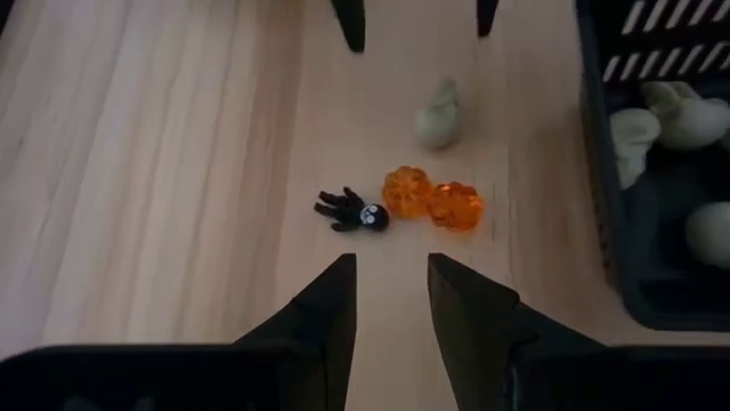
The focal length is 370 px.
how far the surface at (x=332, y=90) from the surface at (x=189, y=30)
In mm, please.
123mm

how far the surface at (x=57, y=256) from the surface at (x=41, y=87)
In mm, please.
141mm

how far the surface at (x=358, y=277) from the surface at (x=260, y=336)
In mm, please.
110mm

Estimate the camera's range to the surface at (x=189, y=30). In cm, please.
25cm

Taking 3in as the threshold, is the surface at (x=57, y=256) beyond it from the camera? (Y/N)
Y

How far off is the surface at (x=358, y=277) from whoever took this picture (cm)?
17cm

